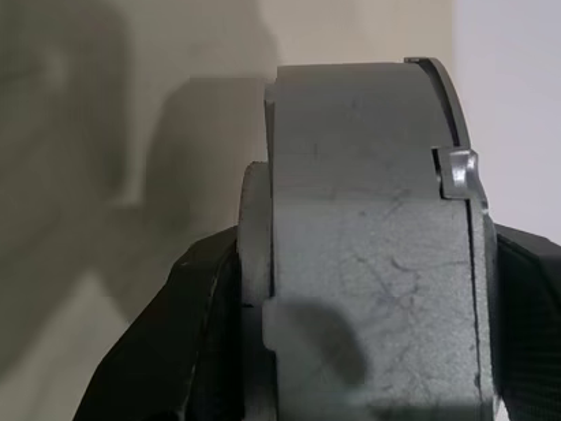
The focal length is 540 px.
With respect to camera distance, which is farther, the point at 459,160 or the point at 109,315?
the point at 109,315

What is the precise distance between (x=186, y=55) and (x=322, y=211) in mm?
87

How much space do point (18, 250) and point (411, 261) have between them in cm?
7.1

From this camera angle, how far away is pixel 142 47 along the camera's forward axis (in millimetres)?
130

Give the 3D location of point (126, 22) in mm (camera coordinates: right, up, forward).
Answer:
(-35, 43, 124)

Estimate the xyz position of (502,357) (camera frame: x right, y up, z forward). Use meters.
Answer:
(0.034, -0.023, 0.081)

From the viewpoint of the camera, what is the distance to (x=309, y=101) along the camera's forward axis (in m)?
0.09

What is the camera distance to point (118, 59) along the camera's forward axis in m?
0.12

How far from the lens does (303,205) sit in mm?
77

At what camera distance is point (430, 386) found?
0.236 feet

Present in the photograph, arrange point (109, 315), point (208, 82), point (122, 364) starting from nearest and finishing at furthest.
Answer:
point (122, 364), point (109, 315), point (208, 82)

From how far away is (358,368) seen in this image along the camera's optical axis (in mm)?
71

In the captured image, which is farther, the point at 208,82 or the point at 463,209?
the point at 208,82

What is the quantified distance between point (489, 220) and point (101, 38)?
0.09 meters

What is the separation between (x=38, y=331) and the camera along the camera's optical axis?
0.344ft

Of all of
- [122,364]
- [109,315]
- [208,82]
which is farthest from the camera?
[208,82]

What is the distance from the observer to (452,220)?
0.08 metres

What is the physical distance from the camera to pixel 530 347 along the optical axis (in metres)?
0.07

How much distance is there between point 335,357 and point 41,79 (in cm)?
7.6

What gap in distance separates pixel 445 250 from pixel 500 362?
0.068 ft

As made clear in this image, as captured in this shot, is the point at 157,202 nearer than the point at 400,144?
No

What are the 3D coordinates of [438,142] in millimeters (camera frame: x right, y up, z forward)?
(25, 11, 82)

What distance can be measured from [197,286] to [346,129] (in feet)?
0.11
